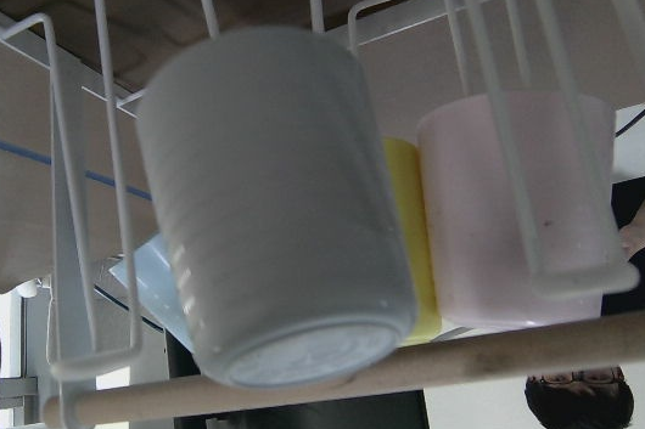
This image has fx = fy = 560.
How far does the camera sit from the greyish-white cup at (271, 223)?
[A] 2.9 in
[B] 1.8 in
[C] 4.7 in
C
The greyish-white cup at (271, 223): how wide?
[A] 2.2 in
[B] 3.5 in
A
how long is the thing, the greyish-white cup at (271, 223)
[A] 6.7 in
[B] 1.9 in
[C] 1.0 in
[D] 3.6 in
D
